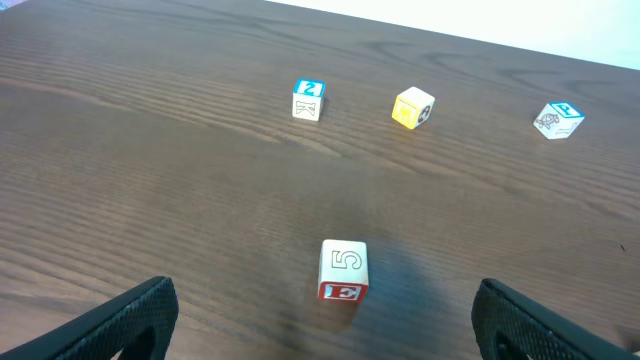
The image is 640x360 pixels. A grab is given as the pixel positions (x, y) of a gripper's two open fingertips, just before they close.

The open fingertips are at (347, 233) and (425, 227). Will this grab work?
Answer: No

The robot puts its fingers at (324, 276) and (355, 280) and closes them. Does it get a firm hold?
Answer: No

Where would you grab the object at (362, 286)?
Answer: [[301, 274], [376, 279]]

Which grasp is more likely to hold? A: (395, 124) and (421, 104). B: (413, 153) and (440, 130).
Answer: A

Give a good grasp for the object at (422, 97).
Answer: [[372, 108], [448, 122]]

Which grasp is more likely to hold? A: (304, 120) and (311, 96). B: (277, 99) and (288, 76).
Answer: A

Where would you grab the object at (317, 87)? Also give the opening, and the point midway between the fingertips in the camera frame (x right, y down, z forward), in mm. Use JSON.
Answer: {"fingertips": [[280, 108], [335, 111]], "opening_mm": 58, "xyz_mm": [-15, -75, 348]}

